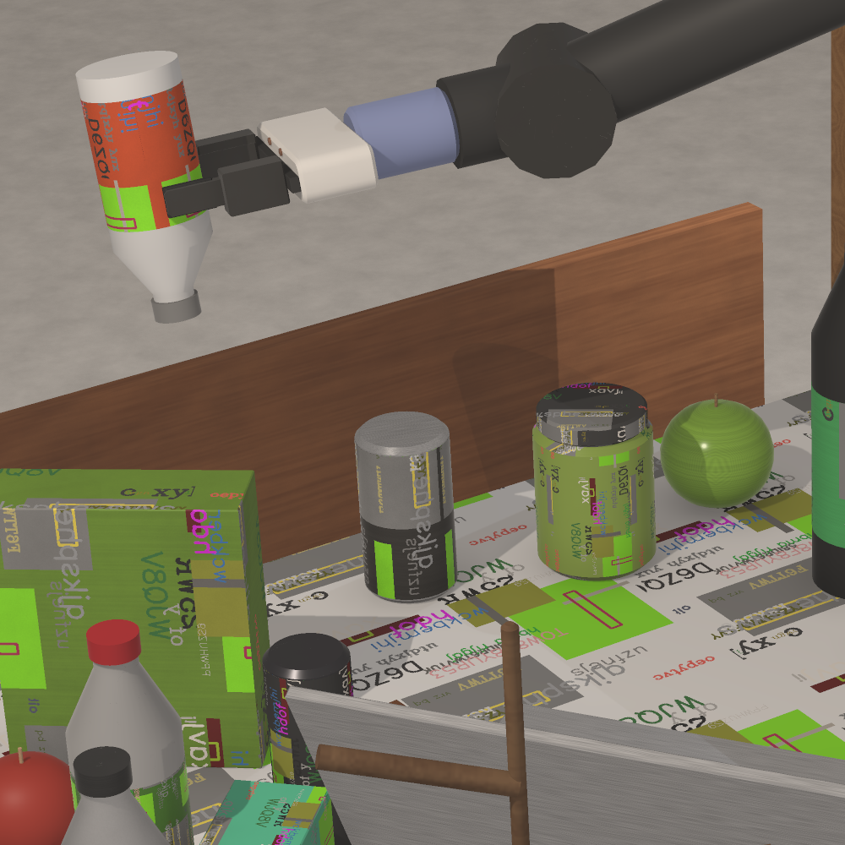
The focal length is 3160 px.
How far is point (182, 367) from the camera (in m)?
2.36
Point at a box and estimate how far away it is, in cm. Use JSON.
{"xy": [144, 575], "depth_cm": 197.8}
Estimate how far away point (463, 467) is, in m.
2.52
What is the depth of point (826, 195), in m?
4.55
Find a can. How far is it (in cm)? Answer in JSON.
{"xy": [406, 506], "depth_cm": 218.1}
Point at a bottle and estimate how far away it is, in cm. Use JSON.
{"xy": [139, 169], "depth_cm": 193.3}
